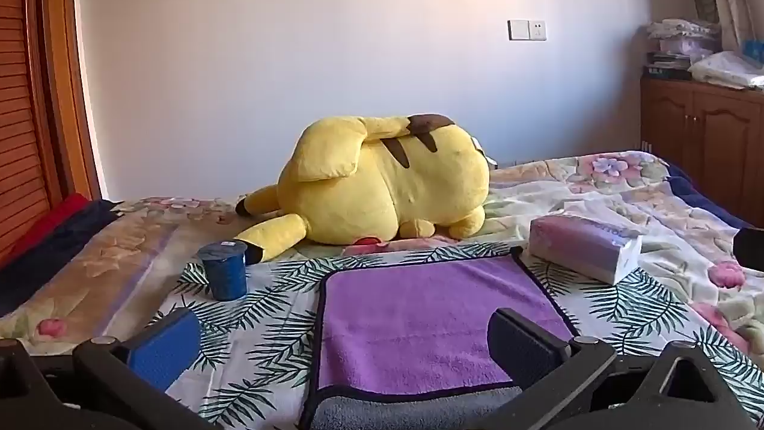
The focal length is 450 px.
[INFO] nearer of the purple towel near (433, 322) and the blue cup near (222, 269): The purple towel
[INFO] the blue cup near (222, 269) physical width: 5 cm
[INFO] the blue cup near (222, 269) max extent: 8 cm
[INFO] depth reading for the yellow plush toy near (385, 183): 77 cm
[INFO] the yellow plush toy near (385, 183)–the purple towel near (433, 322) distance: 34 cm
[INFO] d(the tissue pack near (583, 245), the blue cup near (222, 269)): 48 cm
